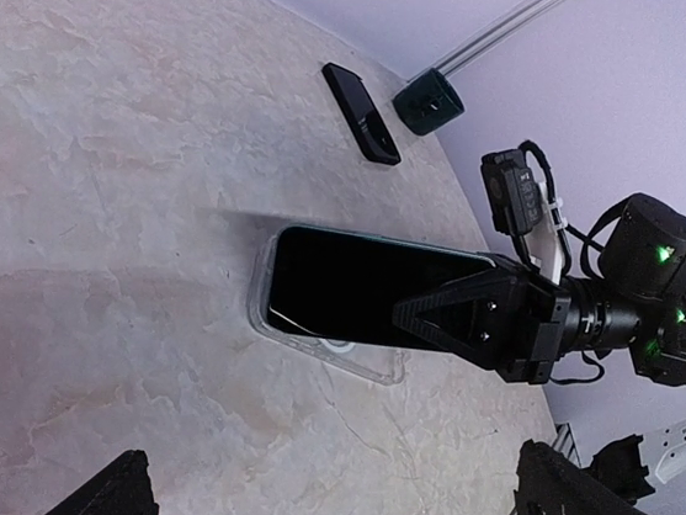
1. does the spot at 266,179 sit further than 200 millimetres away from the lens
yep
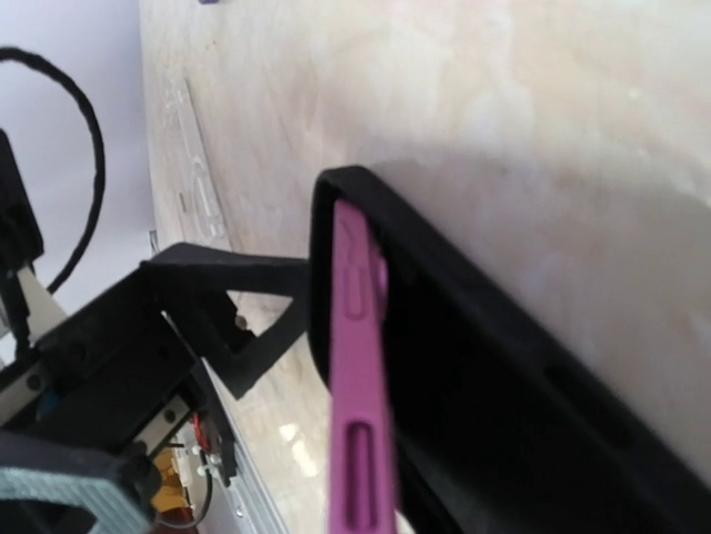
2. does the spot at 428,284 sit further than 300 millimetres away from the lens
nope
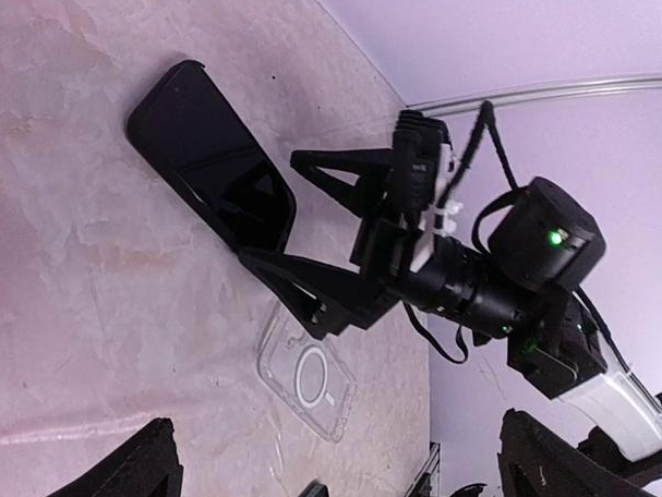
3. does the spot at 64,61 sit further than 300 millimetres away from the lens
nope
